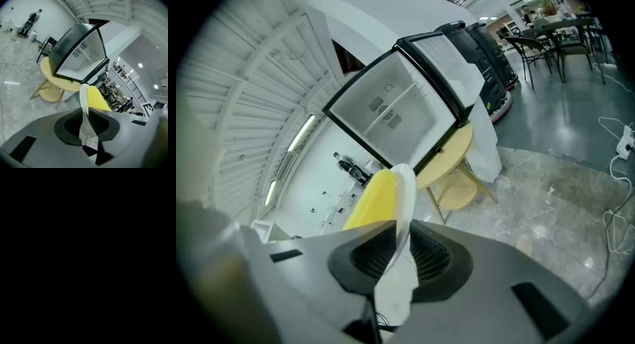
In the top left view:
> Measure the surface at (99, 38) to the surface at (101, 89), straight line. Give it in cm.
~197.7 cm
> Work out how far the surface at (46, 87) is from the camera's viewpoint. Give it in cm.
~69.0 cm
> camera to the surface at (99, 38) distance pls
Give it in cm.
~28.4 cm
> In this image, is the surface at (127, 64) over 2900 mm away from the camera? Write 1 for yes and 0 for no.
1
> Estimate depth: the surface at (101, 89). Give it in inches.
~81.0 in
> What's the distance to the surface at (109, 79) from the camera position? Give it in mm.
~5453 mm
